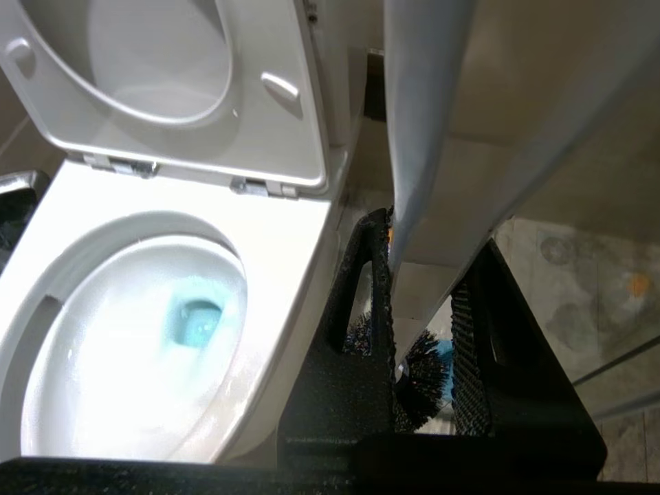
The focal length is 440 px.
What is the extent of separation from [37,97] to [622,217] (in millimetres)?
1066

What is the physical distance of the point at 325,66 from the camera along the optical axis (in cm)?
48.0

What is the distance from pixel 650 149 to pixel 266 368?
0.755 m

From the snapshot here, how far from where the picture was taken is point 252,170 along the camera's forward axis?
59.9cm

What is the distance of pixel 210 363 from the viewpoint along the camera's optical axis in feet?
2.292

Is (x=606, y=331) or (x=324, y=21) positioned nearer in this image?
(x=324, y=21)

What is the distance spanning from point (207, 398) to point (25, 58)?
473 millimetres

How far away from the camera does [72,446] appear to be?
23.12 inches

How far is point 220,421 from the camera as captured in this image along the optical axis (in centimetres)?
50.4

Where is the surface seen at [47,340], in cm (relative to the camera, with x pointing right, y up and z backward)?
(-37.5, -12.4, -62.7)

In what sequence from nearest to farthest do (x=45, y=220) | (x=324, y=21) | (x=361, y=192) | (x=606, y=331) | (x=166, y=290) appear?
(x=324, y=21), (x=45, y=220), (x=166, y=290), (x=606, y=331), (x=361, y=192)

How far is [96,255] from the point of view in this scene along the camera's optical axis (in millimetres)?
662

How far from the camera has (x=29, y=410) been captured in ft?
1.897

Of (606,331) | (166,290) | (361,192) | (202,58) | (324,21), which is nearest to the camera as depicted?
(324,21)

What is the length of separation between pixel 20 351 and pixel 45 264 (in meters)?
0.112

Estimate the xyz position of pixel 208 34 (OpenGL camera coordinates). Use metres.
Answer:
(-0.127, 0.226, -0.481)

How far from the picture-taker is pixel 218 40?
0.483 metres

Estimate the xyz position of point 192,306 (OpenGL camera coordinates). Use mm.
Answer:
(-227, -99, -767)

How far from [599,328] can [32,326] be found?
999 millimetres

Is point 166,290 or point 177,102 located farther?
point 166,290

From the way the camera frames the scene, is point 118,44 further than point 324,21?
Yes

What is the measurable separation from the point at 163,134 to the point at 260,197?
0.472 ft

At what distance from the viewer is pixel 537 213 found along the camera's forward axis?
0.979 metres
